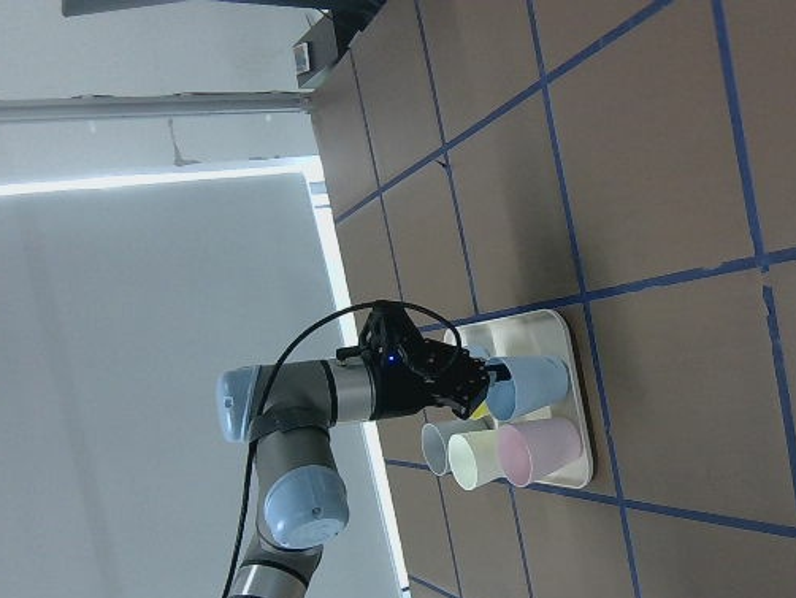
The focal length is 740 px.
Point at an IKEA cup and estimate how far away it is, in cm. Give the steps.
Location: (536, 448)
Opposite edges: (500, 456), (582, 447)
Size in the image = √((582 − 500)² + (456 − 447)²) = 82 px
True size ≈ 9.7 cm
Distance = focal length × true size / size in the image = 740 × 9.7 / 82 = 87.5 cm
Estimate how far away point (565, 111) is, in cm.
78.3
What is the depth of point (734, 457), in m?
0.685
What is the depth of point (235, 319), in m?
2.469
